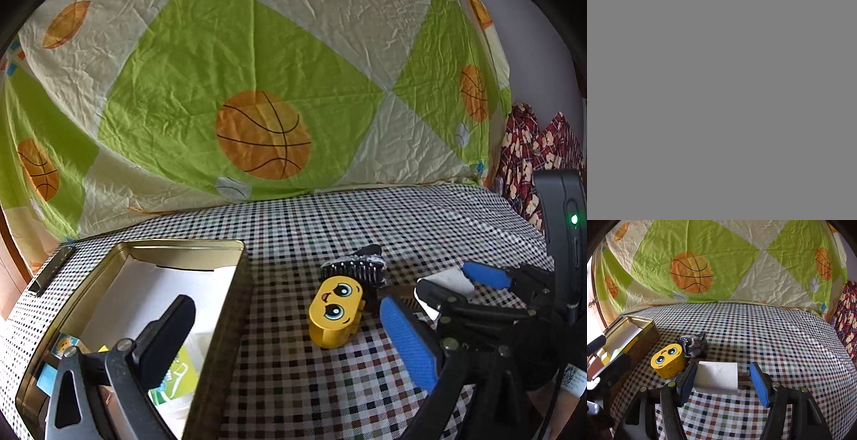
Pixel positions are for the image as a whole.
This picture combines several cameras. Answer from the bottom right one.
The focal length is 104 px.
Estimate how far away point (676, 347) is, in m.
0.164
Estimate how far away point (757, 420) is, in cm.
9.8
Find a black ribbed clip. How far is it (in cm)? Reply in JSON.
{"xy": [693, 345], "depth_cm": 14.5}
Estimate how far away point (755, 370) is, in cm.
9.9
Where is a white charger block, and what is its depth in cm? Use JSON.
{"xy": [716, 378], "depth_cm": 10.0}
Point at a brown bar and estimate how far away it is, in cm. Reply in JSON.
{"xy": [744, 378], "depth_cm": 15.3}
